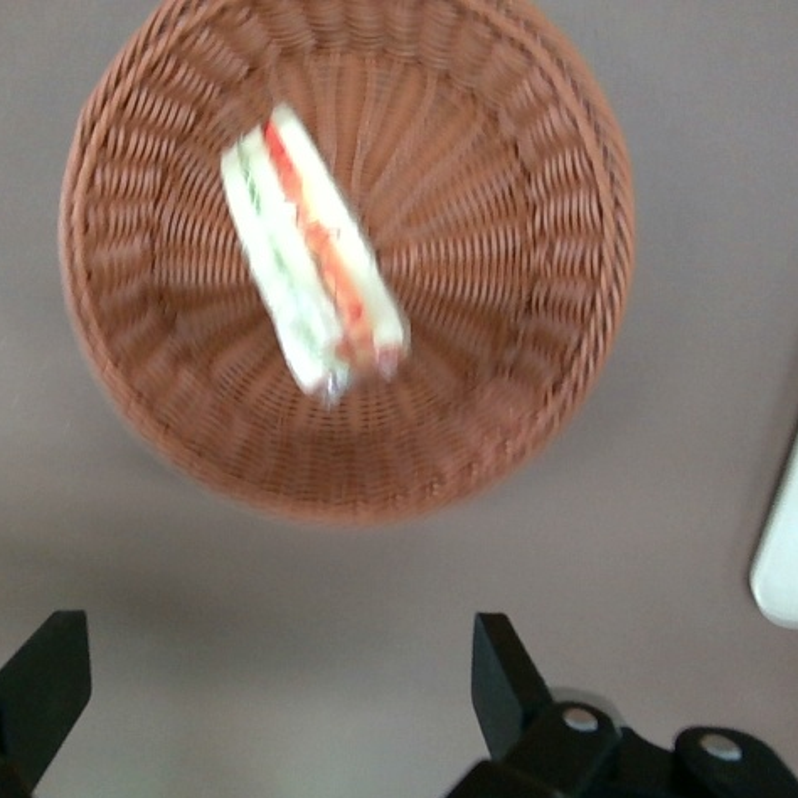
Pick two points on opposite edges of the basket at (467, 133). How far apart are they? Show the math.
True size ≈ 28.7 cm
Edge pixels: (63, 261), (632, 261)
Size in the image = 632 - 63 = 569 px
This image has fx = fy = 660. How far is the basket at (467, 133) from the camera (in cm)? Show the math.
Distance from the camera = focal length * true size / size in the image = 660 * 28.7 / 569 = 33.3 cm
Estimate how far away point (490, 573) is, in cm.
45.5
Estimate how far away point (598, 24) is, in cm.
33.9
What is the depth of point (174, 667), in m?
0.492
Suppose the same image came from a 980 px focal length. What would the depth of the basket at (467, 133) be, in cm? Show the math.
Distance from the camera = focal length * true size / size in the image = 980 * 28.7 / 569 = 49.4 cm
